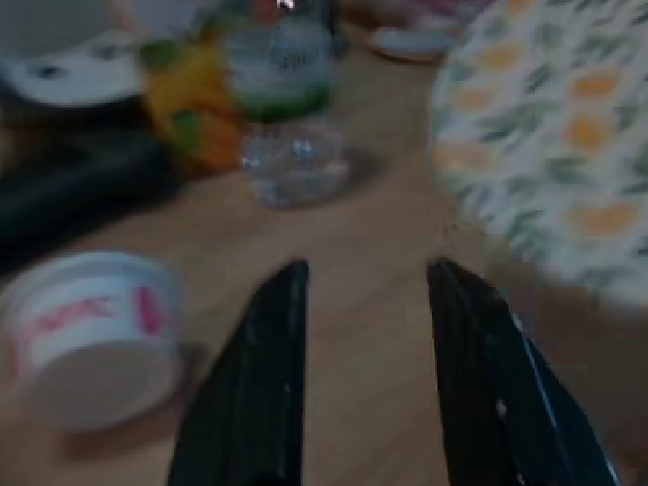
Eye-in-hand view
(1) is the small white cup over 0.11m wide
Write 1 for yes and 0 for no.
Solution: 0
